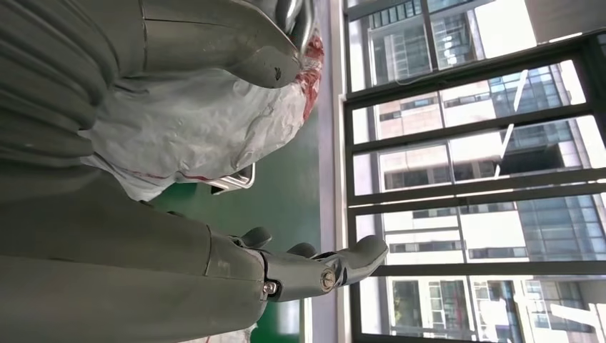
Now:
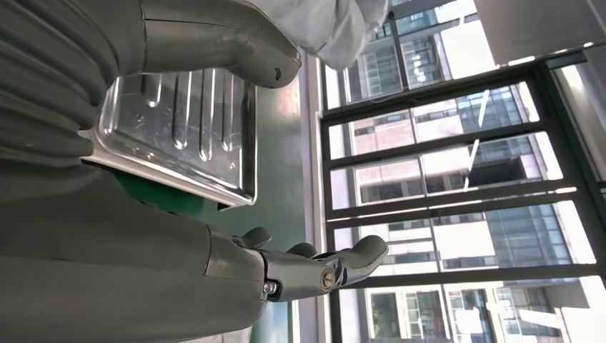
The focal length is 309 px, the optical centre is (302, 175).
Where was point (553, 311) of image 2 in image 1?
[587, 306]
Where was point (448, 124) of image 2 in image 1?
[479, 109]
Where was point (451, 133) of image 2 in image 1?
[482, 118]
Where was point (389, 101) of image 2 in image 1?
[417, 83]
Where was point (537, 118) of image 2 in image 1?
[582, 100]
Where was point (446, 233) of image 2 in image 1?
[474, 222]
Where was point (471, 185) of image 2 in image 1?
[502, 173]
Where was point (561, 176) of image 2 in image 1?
[603, 165]
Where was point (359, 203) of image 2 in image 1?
[382, 189]
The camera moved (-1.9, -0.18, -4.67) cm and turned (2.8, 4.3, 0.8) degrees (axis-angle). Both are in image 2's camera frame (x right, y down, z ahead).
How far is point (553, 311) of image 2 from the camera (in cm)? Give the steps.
In image 1: (587, 306)
Lens distortion: small
Without the rotation = (587, 306) rotated by (-2.8, -4.3, -0.8) degrees = (554, 311)
Parallax in x = 554 - 553 = 1 px, too small to triangulate
Depth by eye: about 245.6 cm
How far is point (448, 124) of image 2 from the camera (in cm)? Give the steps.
In image 1: (479, 109)
Lens distortion: small
Without the rotation = (479, 109) rotated by (-2.8, -4.3, -0.8) degrees = (447, 125)
Parallax in x = 447 - 448 = -1 px, too small to triangulate
Depth by eye: about 321.6 cm
